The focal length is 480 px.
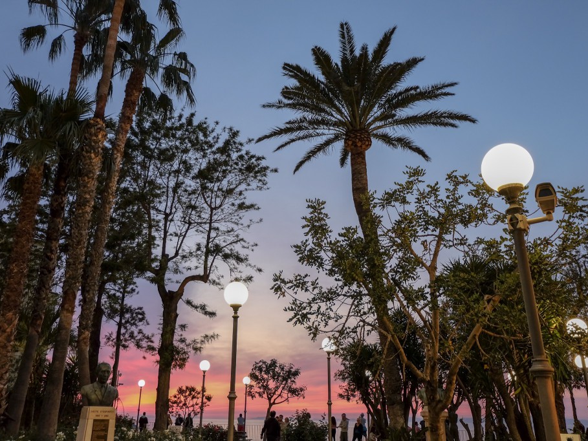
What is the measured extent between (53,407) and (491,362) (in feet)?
33.6

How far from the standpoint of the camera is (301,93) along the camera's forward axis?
18134 mm

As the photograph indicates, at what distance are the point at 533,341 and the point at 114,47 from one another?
1463cm

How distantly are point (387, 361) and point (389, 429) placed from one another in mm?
1973

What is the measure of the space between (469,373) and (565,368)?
2.98 m

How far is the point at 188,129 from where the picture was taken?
2389cm

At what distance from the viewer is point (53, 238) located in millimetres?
13981

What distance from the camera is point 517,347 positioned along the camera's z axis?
12.3 m

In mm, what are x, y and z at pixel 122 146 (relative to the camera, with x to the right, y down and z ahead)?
(-5549, -2397, 15464)

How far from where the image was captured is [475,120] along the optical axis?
733 inches

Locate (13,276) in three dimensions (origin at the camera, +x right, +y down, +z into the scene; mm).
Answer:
(-7568, 1508, 12823)

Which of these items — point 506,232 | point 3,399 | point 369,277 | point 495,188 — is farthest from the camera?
point 3,399

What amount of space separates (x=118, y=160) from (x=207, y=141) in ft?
30.0

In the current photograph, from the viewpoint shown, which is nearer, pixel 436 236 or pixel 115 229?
pixel 436 236

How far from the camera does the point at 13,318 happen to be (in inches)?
494

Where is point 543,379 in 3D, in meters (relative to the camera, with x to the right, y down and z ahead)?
(2.14, 1.36, 4.17)

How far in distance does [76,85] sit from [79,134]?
11.2 ft

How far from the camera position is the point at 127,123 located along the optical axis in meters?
15.9

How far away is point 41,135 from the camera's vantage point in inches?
535

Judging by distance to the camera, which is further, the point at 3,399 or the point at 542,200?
the point at 3,399

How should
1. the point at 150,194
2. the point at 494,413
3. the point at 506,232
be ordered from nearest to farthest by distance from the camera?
the point at 506,232
the point at 494,413
the point at 150,194

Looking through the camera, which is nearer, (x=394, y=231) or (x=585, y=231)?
(x=585, y=231)

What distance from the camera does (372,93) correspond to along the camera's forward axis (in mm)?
17513
